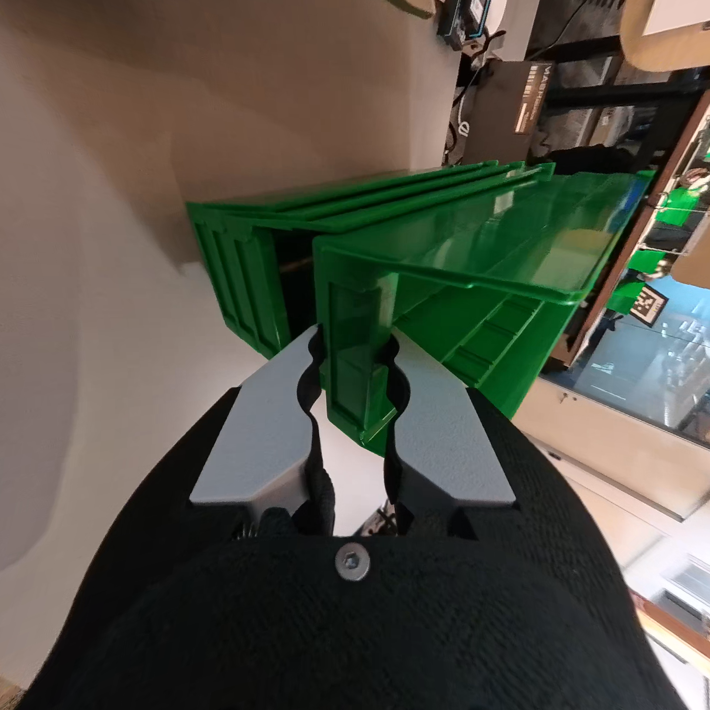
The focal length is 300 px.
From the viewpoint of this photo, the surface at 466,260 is 0.095m away.
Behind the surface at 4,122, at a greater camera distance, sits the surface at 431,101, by 0.199m.
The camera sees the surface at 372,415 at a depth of 0.143m.
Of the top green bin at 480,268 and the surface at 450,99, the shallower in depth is the top green bin at 480,268.
